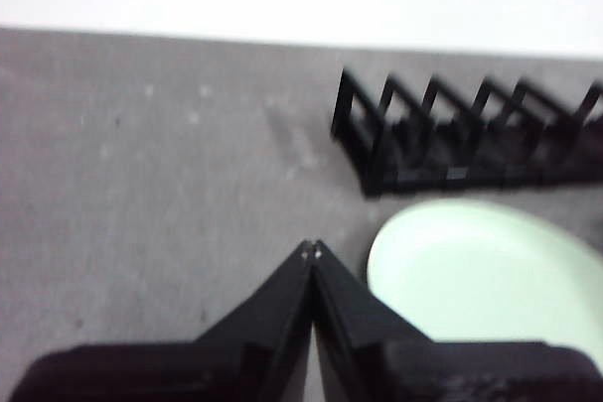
Input: How far is the green plate at (483, 283) laterally from where the fingertips are? Reply in plain English.
Output: For the fingers to line up with the green plate at (483, 283), the hand should shift 13.1 centimeters right.
Input: Would the gripper still be short of the green plate at (483, 283) after advancing 10 centimeters in the direction it points? Return a boolean.
Output: True
